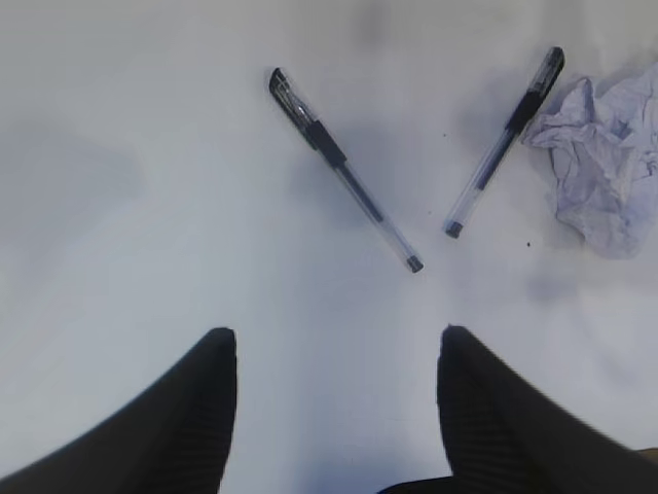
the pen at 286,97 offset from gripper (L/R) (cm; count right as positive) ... -3.0
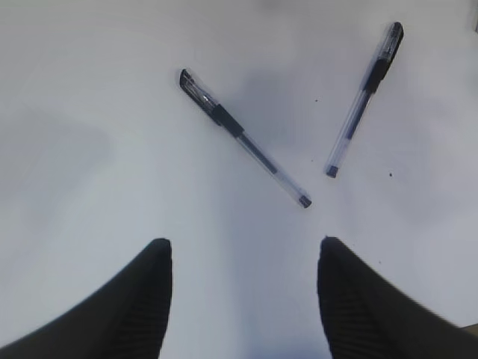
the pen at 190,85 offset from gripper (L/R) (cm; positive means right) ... -4.4
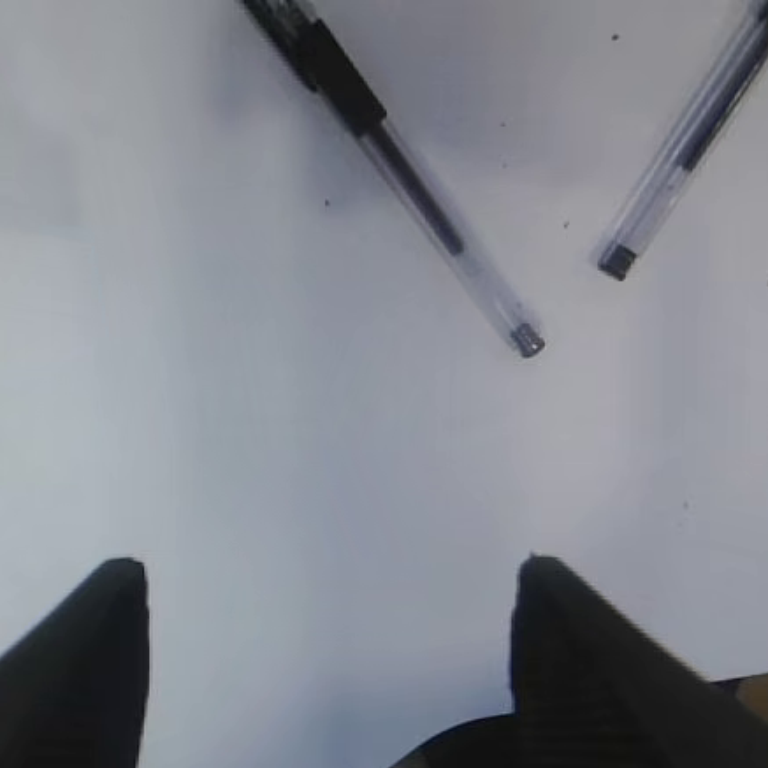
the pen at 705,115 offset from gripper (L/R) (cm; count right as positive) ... 11.0
